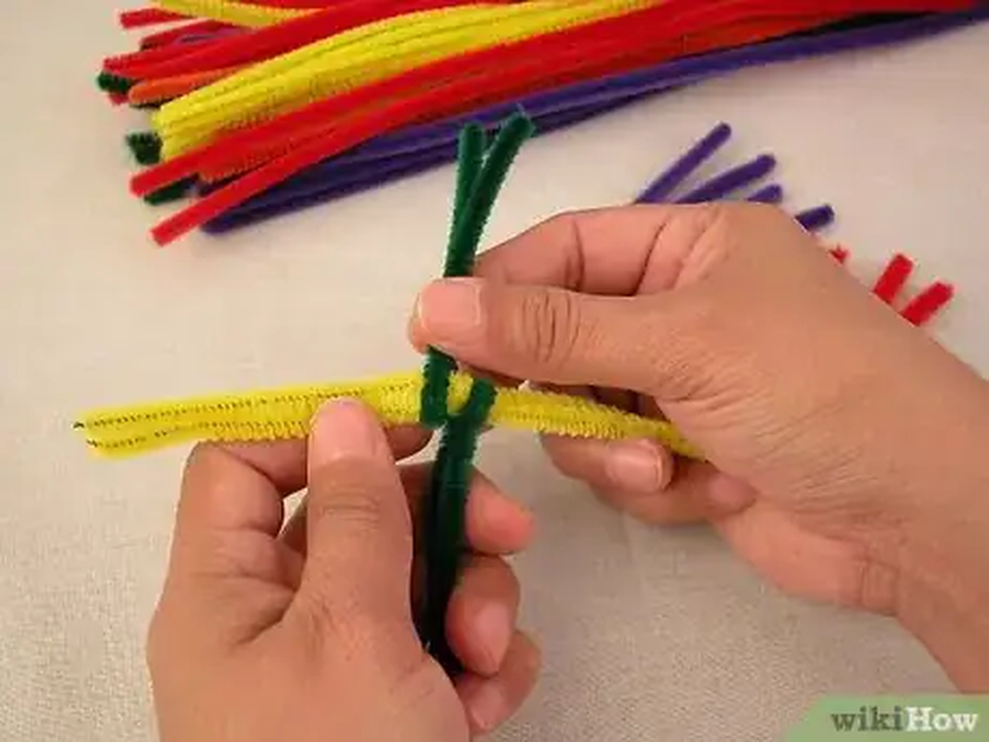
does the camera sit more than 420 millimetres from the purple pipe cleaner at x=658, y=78 Yes
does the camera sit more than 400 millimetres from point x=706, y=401 Yes
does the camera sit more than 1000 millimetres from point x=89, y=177 No
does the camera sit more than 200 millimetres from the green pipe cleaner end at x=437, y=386 Yes
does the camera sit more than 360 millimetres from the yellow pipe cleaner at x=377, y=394 Yes
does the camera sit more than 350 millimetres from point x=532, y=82 Yes
